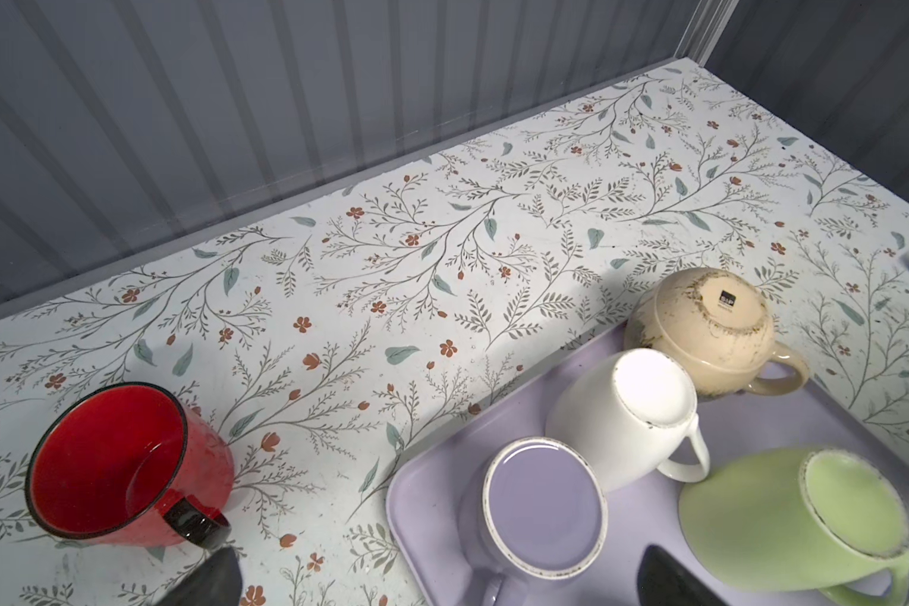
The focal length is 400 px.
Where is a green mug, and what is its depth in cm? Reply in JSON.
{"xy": [781, 527], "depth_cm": 23.6}
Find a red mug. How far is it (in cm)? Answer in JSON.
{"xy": [114, 466], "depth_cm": 29.1}
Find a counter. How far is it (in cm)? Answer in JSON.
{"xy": [423, 262], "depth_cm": 42.9}
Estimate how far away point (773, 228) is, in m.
0.472
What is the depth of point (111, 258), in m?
0.440
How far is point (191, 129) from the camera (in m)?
0.389
